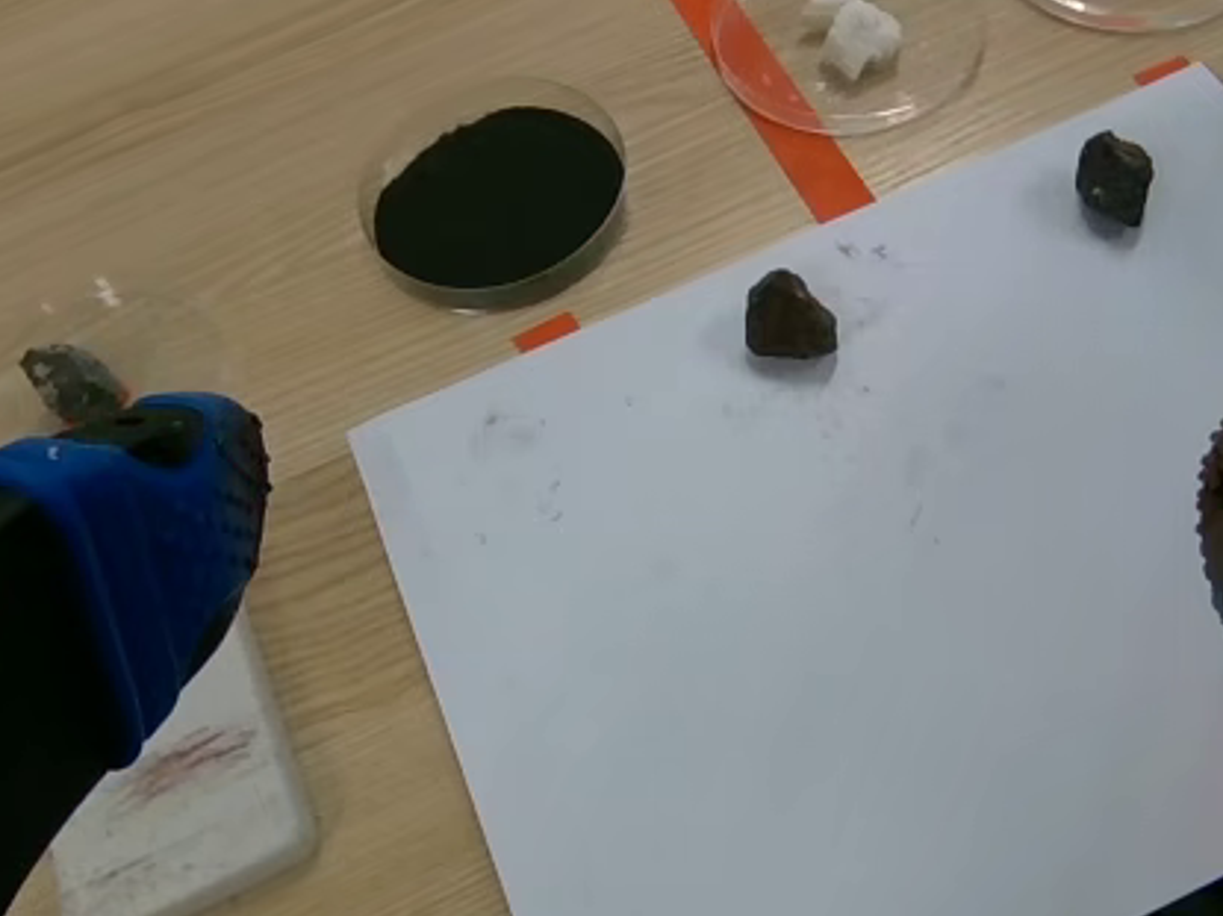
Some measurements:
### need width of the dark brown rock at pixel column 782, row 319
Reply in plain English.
Edge to edge, the dark brown rock at pixel column 782, row 319 spans 0.024 metres.

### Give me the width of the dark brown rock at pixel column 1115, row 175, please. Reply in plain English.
In reality, the dark brown rock at pixel column 1115, row 175 is 0.021 metres wide.

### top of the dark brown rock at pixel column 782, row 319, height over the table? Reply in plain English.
The top of the dark brown rock at pixel column 782, row 319 is 0.021 metres above the table.

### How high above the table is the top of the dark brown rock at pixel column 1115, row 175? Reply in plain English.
Measured up from the table, the highest point of the dark brown rock at pixel column 1115, row 175 is at 0.021 metres.

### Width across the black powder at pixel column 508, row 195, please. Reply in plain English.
The true width of the black powder at pixel column 508, row 195 is 0.083 metres.

